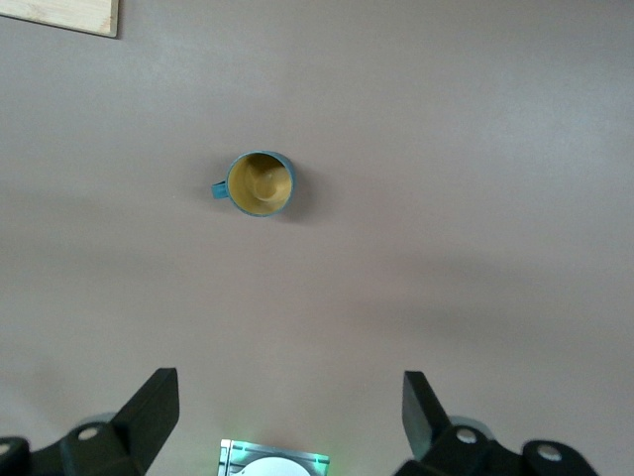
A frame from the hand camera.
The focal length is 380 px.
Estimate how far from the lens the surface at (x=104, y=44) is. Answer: In this image, the depth of the surface at (x=104, y=44) is roughly 52.2 centimeters.
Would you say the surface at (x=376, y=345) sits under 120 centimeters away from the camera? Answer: Yes
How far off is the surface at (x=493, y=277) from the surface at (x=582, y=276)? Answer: The surface at (x=582, y=276) and the surface at (x=493, y=277) are 13.6 centimeters apart.
